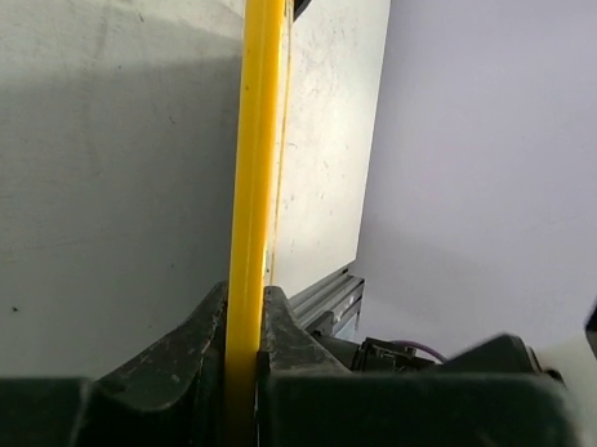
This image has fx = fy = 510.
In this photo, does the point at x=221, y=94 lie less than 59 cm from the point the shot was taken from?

yes

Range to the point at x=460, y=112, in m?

About 0.798 m.

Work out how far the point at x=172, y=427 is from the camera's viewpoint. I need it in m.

0.051 m from the camera.

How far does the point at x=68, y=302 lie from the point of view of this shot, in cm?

I'd estimate 22.4 cm.

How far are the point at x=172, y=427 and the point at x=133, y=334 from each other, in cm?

I'd say 24.1 cm.

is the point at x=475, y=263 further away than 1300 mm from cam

no

